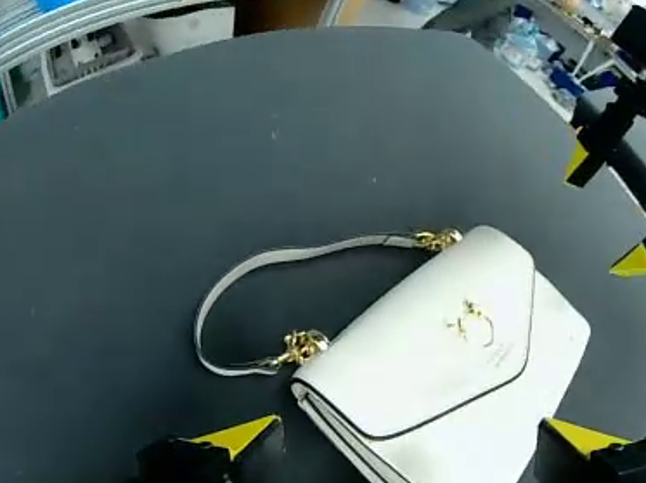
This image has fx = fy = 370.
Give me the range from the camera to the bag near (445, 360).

18.8 centimetres

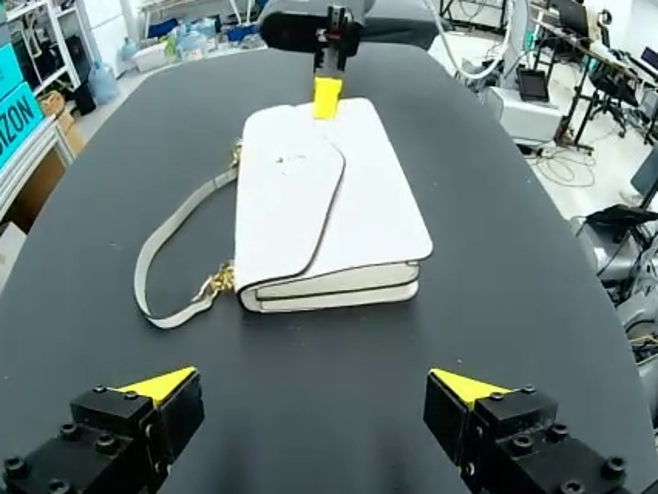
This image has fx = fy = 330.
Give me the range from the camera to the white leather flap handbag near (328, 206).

22.4 centimetres

